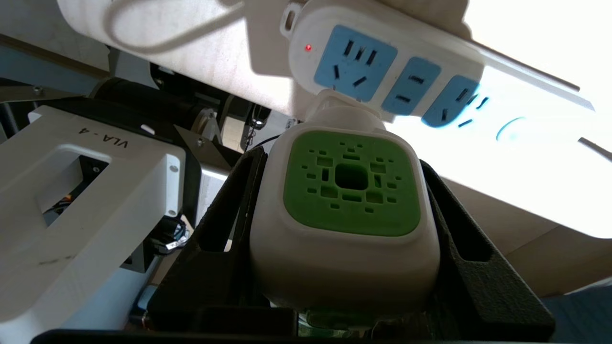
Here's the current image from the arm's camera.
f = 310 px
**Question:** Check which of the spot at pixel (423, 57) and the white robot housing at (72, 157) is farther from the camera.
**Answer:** the white robot housing at (72, 157)

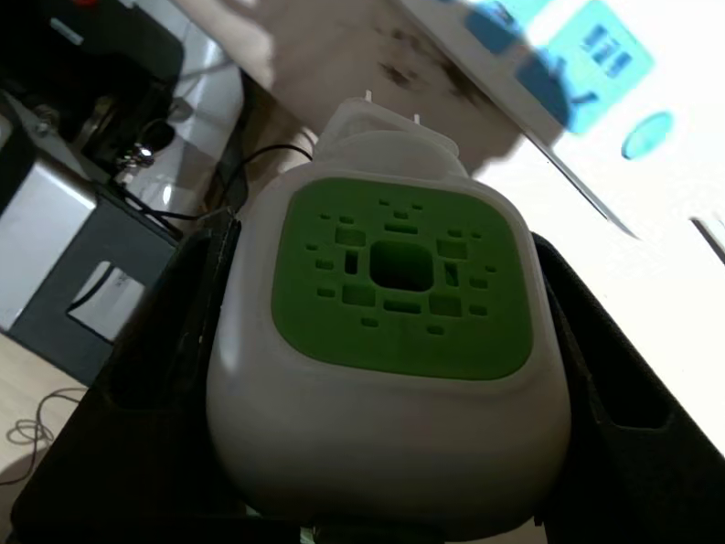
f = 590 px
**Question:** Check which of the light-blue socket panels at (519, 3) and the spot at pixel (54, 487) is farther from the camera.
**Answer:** the light-blue socket panels at (519, 3)

